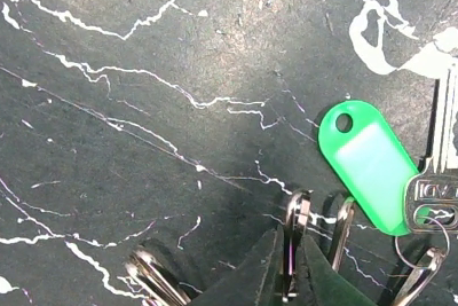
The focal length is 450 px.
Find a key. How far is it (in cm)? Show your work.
Location: (437, 194)
Edges: (433, 232), (455, 76)
Span in the image = √((455 - 433)² + (232 - 76)²) = 158 px
True span ≈ 5.1 cm
Distance = focal length · true span / span in the image = 450 · 5.1 / 158 = 14.5 cm
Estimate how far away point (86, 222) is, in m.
0.148
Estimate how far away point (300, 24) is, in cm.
13.7
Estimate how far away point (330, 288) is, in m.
0.095
